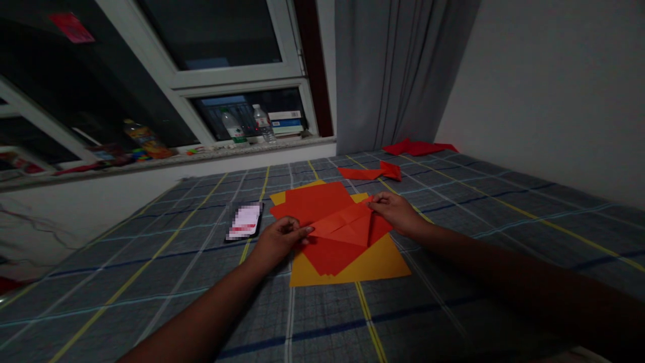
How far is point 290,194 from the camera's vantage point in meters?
0.573

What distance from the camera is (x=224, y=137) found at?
2.990 ft

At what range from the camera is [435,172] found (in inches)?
23.61

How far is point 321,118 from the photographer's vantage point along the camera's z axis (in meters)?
0.786

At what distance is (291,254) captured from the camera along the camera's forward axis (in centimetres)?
33.7

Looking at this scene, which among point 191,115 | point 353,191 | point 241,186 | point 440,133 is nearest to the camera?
point 353,191

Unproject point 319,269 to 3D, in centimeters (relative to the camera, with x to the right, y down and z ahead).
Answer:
(-1.5, 21.8, 30.3)

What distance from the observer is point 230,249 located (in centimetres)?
36.9

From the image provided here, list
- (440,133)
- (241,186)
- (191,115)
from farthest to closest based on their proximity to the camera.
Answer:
1. (440,133)
2. (191,115)
3. (241,186)

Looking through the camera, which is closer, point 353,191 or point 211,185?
point 353,191

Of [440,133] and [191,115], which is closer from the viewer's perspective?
[191,115]

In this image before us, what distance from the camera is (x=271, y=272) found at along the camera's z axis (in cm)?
30.4

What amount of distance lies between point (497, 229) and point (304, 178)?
0.588 m

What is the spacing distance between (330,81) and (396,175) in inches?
23.16

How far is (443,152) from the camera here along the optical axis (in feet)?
2.488

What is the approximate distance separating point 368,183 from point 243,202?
44.8cm

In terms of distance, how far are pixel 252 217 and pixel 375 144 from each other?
0.767 meters

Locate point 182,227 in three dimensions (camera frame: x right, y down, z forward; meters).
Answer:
(-0.417, 0.172, 0.464)

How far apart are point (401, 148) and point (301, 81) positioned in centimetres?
65.4

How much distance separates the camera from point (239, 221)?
457mm

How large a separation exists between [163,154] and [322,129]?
2.588 feet

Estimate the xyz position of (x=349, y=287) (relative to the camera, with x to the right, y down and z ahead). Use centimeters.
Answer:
(3.7, 23.1, 26.8)
